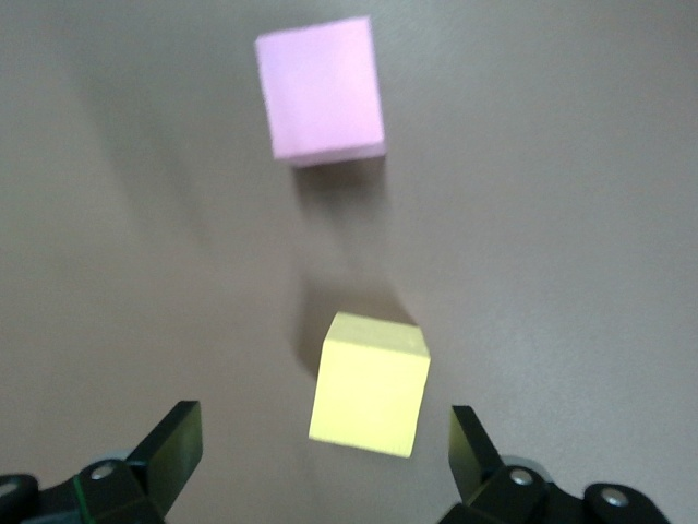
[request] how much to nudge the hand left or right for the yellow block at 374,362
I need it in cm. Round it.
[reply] 2 cm to the right
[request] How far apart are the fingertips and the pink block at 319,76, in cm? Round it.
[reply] about 17 cm
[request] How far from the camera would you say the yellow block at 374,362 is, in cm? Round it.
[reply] about 23 cm
